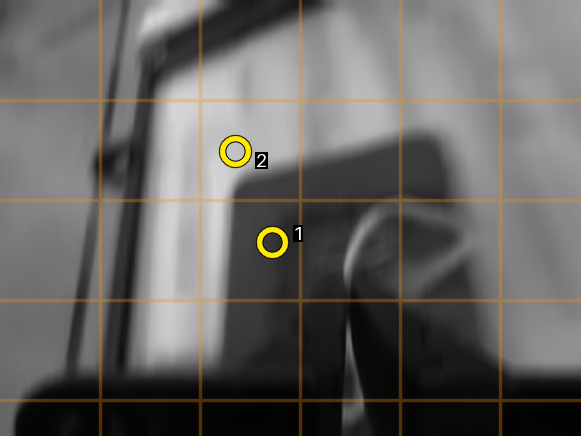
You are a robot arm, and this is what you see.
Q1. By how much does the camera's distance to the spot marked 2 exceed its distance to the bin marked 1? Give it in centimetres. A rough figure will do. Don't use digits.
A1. Eight centimetres.

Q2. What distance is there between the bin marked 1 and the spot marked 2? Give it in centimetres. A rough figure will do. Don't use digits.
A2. Fourteen centimetres.

